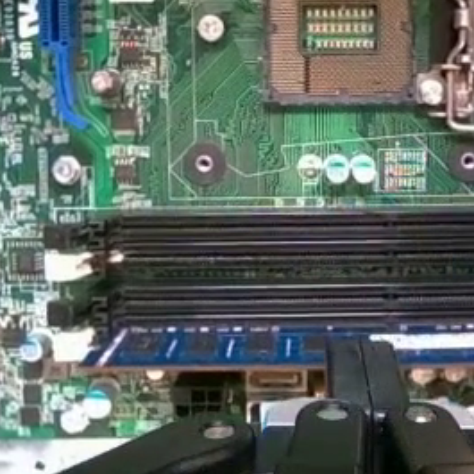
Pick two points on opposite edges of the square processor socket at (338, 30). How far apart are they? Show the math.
Actual span ≈ 4.0 cm
Endpoints: (269, 30), (412, 30)
Span in the image = 412 - 269 = 143 px
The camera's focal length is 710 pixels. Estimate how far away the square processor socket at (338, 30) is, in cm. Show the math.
Distance from the camera = focal length * actual span / span in the image = 710 * 4.0 / 143 = 19.9 cm
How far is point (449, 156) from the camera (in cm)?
20.1
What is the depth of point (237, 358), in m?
0.18
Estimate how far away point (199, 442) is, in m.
0.10
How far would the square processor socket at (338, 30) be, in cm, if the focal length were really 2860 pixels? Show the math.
Distance from the camera = focal length * actual span / span in the image = 2860 * 4.0 / 143 = 80.0 cm
